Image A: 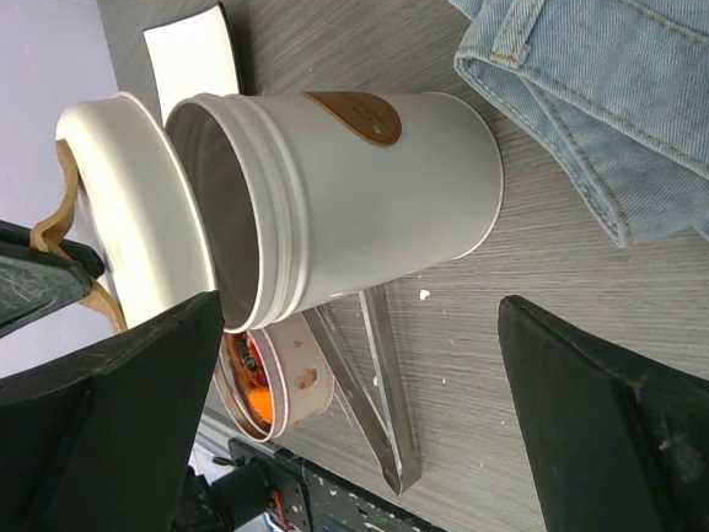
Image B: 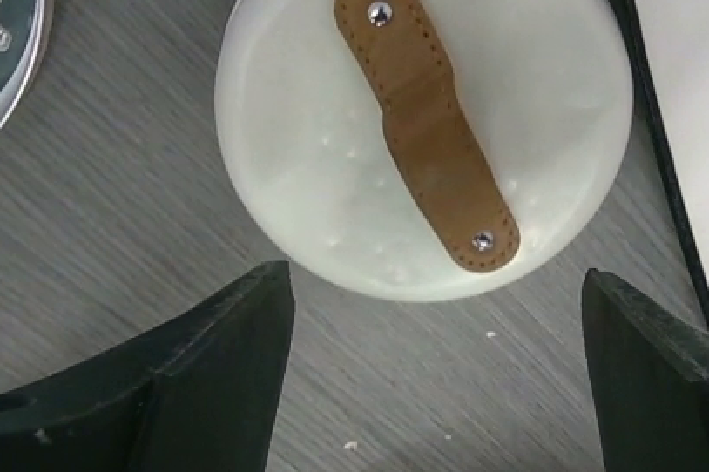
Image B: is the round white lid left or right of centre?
Right
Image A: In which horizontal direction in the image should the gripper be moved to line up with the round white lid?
Left
